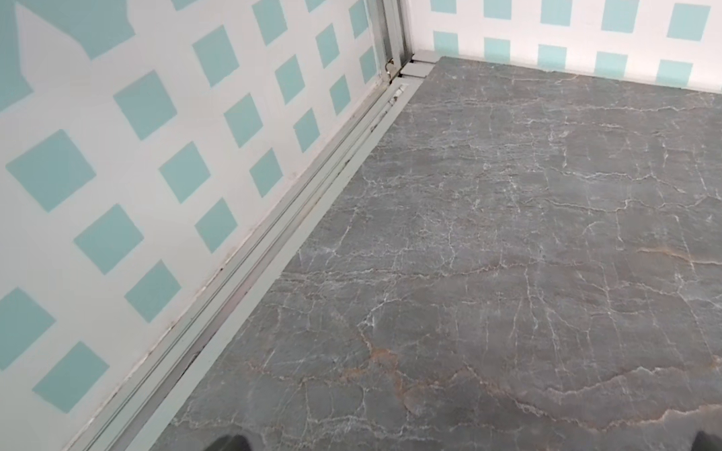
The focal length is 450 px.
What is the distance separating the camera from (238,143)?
387 mm

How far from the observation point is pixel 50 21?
0.266 metres

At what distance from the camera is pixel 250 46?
374mm

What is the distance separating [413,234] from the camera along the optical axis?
0.971 feet

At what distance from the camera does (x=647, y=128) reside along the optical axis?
31.6cm

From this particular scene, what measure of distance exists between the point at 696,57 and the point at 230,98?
0.405m

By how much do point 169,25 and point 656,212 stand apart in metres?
0.334

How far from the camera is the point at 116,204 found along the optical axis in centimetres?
31.7

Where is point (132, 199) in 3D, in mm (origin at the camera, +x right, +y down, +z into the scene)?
(-138, -17, 326)

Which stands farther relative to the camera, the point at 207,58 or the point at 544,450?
the point at 207,58

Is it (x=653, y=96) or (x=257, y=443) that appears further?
(x=653, y=96)

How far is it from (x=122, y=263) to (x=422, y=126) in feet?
0.745

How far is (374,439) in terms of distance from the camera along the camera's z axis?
8.53 inches

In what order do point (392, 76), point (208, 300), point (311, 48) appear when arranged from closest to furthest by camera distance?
point (208, 300) < point (311, 48) < point (392, 76)

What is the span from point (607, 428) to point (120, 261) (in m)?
0.300

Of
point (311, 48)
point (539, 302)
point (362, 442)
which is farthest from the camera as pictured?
point (311, 48)

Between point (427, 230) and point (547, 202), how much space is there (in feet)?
0.277

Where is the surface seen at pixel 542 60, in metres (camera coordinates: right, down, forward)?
(0.190, -0.162, 0.435)

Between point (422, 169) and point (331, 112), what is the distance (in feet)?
0.567

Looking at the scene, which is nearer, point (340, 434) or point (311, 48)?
point (340, 434)

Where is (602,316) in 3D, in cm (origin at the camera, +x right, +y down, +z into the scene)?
(13.2, 4.7, 22.6)

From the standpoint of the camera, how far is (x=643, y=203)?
269 millimetres

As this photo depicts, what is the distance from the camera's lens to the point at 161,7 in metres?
0.310
